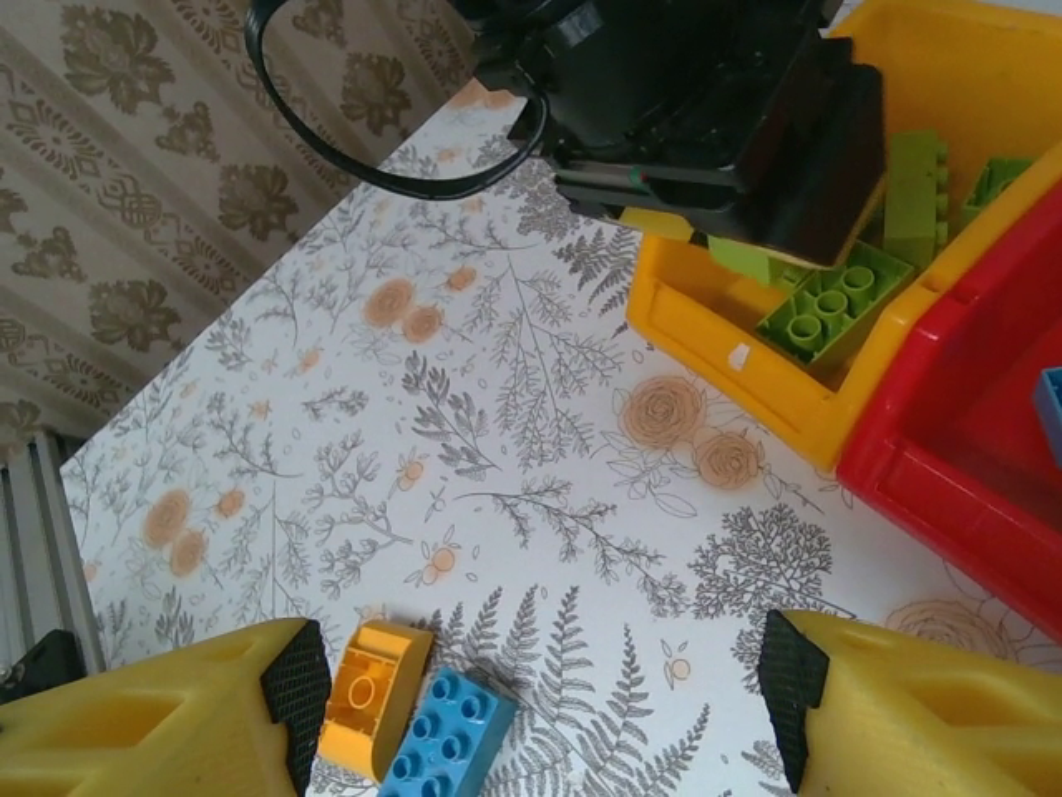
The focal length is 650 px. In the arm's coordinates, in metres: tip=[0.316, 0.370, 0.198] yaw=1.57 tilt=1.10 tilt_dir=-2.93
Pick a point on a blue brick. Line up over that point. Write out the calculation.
Blue brick: pixel (448, 729)
Spot straight below the gripper: (739, 764)
Offset right in the picture ≈ -0.108 m
Offset up in the picture ≈ 0.017 m
Picture right, in the arm's axes = (cos(yaw), sin(yaw)) = (cos(1.57), sin(1.57)) = (0.001, 1.000)
Picture up, in the arm's axes = (-sin(yaw), cos(yaw)) = (-1.000, 0.001)
Move = offset right · picture right + offset up · picture up = -0.108 · (0.001, 1.000) + 0.017 · (-1.000, 0.001) = (-0.017, -0.108) m
New position = tip + move = (0.316, 0.370) + (-0.017, -0.108) = (0.299, 0.262) m
Distance to move = √((-0.017)² + (-0.108)²) = 0.109 m
Lined up before the move (within 0.02 m)? 0.109 ≥ 0.02, so no
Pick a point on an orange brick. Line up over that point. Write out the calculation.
Orange brick: pixel (375, 689)
Spot straight below the gripper: (739, 764)
Offset right in the picture ≈ -0.143 m
Offset up in the picture ≈ 0.035 m
Picture right, in the arm's axes = (cos(yaw), sin(yaw)) = (cos(1.57), sin(1.57)) = (0.001, 1.000)
Picture up, in the arm's axes = (-sin(yaw), cos(yaw)) = (-1.000, 0.001)
Move = offset right · picture right + offset up · picture up = -0.143 · (0.001, 1.000) + 0.035 · (-1.000, 0.001) = (-0.035, -0.143) m
New position = tip + move = (0.316, 0.370) + (-0.035, -0.143) = (0.281, 0.227) m
Distance to move = √((-0.035)² + (-0.143)²) = 0.147 m
Lined up before the move (within 0.02 m)? 0.147 ≥ 0.02, so no
